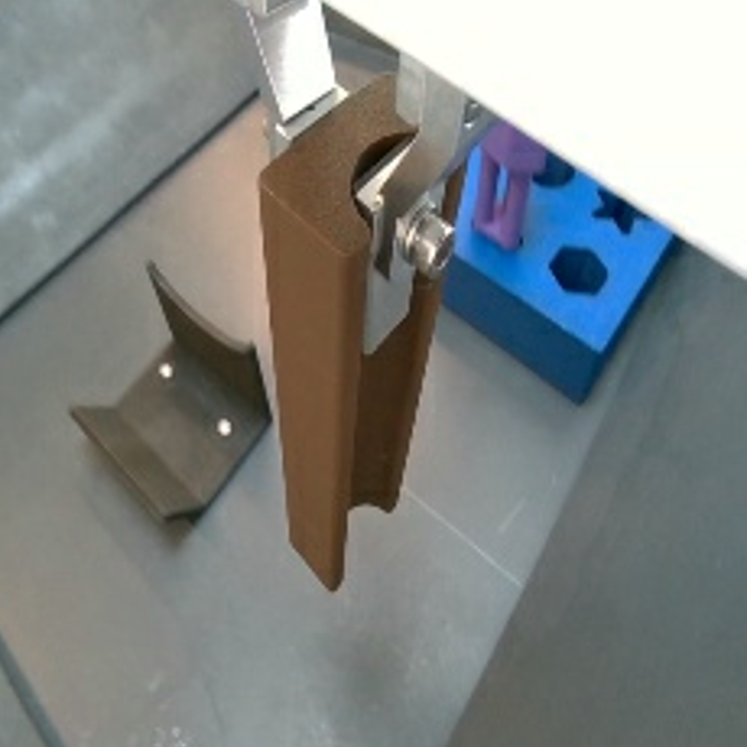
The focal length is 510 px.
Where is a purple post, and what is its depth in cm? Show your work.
Location: (508, 147)
Endpoints: (481, 177), (528, 192)
Size in the image = √((528 − 481)² + (192 − 177)²) = 49 px
True size ≈ 3.7 cm
Depth = focal length × true size / size in the image = 510 × 3.7 / 49 = 38.5 cm
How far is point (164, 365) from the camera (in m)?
0.450
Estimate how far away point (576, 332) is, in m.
0.364
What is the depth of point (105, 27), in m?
0.571
